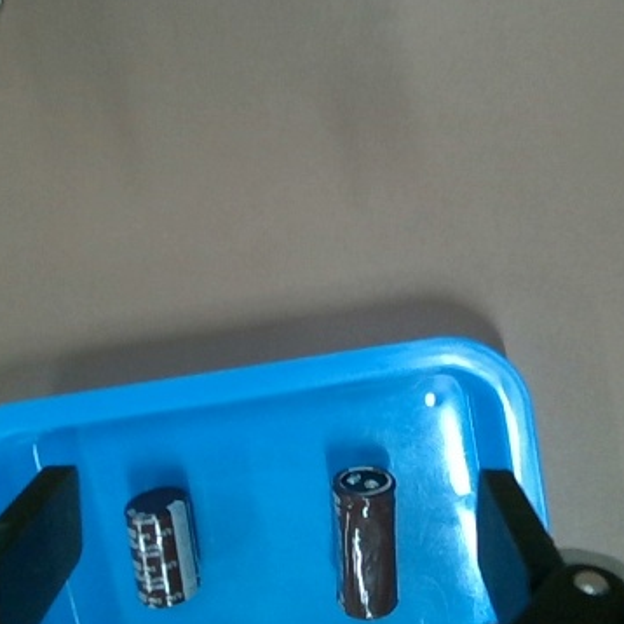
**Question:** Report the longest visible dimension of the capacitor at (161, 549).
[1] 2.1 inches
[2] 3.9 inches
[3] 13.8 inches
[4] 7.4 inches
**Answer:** 1

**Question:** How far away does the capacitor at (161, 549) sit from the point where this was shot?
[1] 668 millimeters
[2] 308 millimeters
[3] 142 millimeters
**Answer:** 2

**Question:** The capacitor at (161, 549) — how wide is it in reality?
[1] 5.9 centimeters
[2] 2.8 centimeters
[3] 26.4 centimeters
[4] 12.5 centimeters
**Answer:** 2

